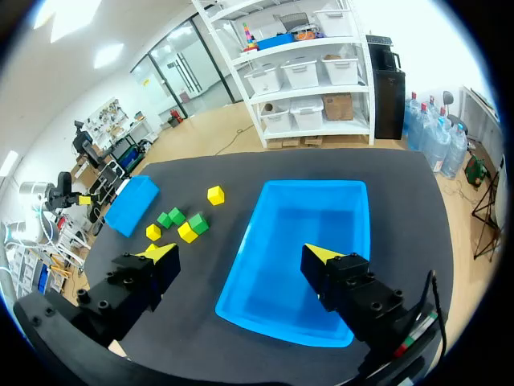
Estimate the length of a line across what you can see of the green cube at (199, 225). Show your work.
Physical size ≈ 4.3 cm
Edge pixels: (192, 216), (204, 232)
Size in pixels = sqrt((204 - 192)^2 + (232 - 216)^2) = 20 px
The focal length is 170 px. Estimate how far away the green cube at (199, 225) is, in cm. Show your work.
Depth = focal length * physical size / size in pixels = 170 * 4.3 / 20 = 36.5 cm
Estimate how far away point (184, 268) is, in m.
0.320
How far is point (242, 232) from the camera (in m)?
0.331
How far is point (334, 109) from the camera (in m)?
1.279
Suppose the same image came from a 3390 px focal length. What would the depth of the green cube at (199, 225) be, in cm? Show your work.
Depth = focal length * physical size / size in pixels = 3390 * 4.3 / 20 = 728.9 cm
